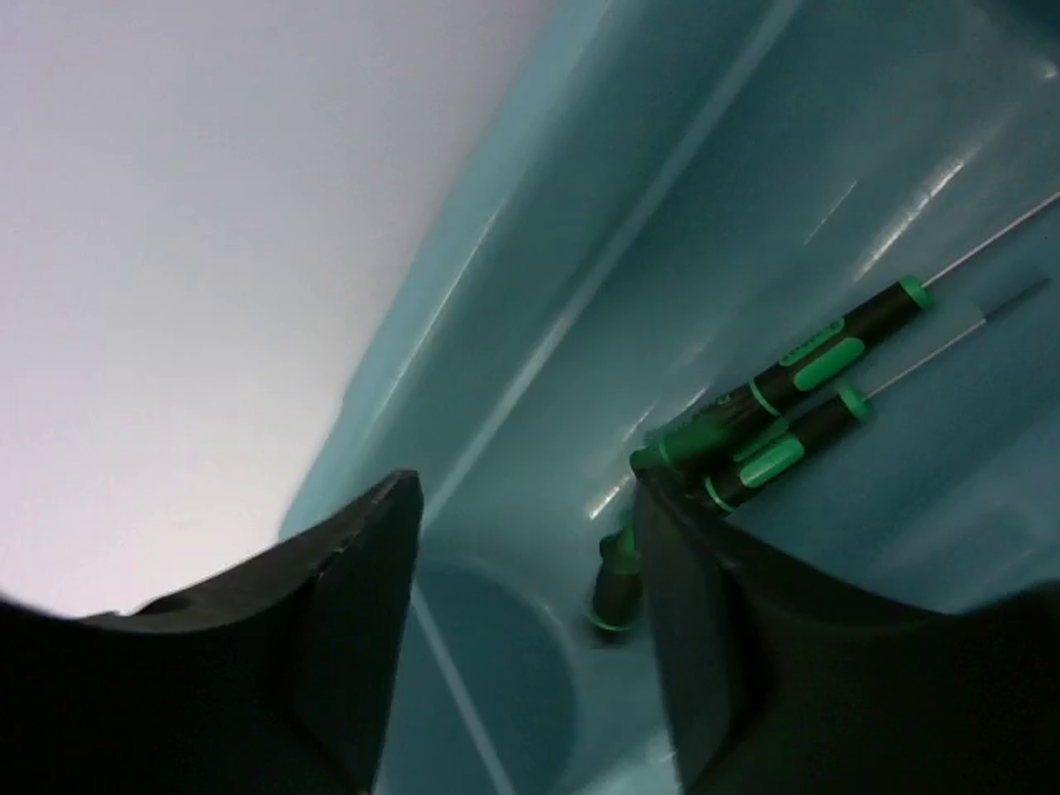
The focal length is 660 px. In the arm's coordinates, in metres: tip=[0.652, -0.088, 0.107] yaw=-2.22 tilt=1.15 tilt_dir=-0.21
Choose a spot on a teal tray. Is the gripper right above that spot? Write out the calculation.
Teal tray: pixel (663, 216)
Spot straight below the gripper: (702, 480)
Offset right in the picture ≈ 0.011 m (as if seen from straight overhead; perspective puts the point's pixel left of the landing spot)
Offset up in the picture ≈ 0.073 m
Picture right, in the arm's axes = (cos(yaw), sin(yaw)) = (cos(-2.22), sin(-2.22)) = (-0.605, -0.797)
Picture up, in the arm's axes = (-sin(yaw), cos(yaw)) = (0.797, -0.605)
Move = offset right · picture right + offset up · picture up = 0.011 · (-0.605, -0.797) + 0.073 · (0.797, -0.605) = (0.052, -0.053) m
Goal = tip + move = (0.652, -0.088) + (0.052, -0.053) = (0.704, -0.141) m
Length of the move = √(0.052² + (-0.053)²) = 0.074 m
Lined up (within 0.02 m)? 0.074 ≥ 0.02, so no
